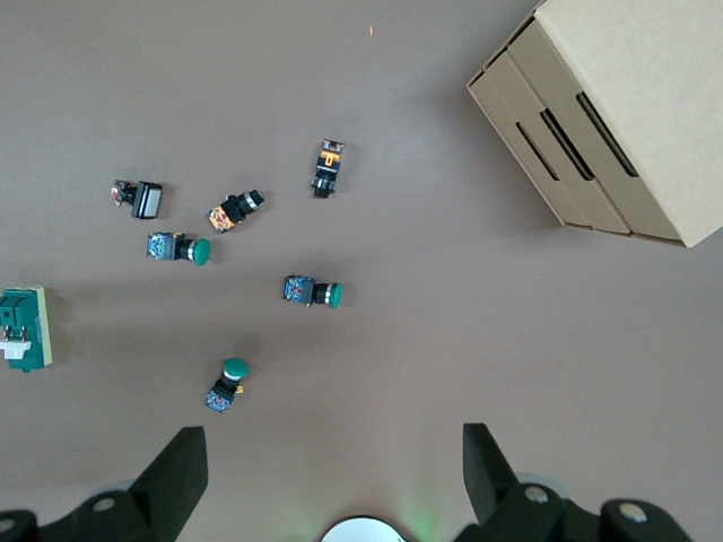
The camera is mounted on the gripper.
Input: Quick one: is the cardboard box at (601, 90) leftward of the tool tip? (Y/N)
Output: N
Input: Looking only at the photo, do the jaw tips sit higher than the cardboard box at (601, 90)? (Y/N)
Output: N
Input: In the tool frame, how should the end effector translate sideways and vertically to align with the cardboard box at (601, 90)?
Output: right: 8.1 in / up: 7.3 in
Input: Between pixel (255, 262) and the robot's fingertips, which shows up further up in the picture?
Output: pixel (255, 262)
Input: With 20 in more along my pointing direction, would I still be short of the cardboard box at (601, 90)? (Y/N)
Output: N
